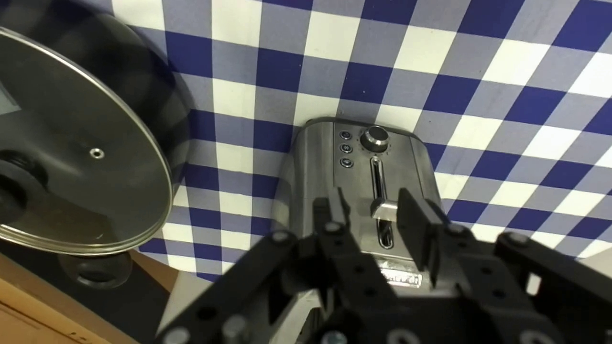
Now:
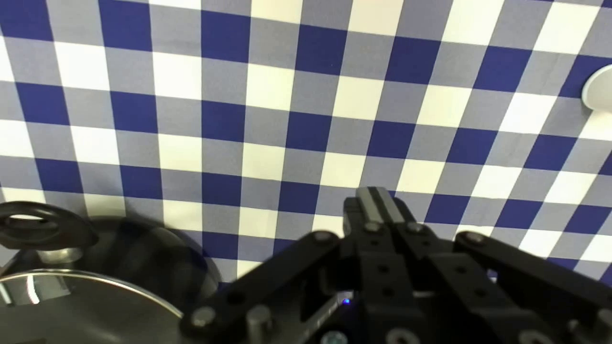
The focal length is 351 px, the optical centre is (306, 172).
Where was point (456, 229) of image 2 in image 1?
[498, 46]
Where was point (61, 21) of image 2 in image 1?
out of view
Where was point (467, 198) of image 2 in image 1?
out of view
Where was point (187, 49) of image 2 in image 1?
out of view
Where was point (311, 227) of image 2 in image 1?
[306, 32]
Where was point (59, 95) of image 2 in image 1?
out of view
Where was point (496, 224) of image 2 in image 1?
[553, 41]
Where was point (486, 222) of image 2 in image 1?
[540, 37]
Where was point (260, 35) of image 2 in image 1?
out of view
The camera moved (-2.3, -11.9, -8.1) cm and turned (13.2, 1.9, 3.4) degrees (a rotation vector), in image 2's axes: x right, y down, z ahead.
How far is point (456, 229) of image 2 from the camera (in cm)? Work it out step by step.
Same point in image 1: (498, 46)
Lens distortion: small
Without the rotation = (498, 46) rotated by (-13.2, -1.9, -3.4) degrees = (468, 123)
Disparity in y = 123 − 229 = -106 px
Pixels from centre = 123 − 172 = -49 px
Depth = (focal length × move down − pixels from centre × move ahead) ÷ disparity = (351 × (-11.9) − (-49) × (-8.1)) ÷ (-106) = (-4176.9 − 396.9) ÷ (-106) = -4573.8 ÷ (-106) = 43.1 cm
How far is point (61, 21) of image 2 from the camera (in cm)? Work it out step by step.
Same point in image 1: out of view, so can't triangulate
Depth ≈ 31.6 cm
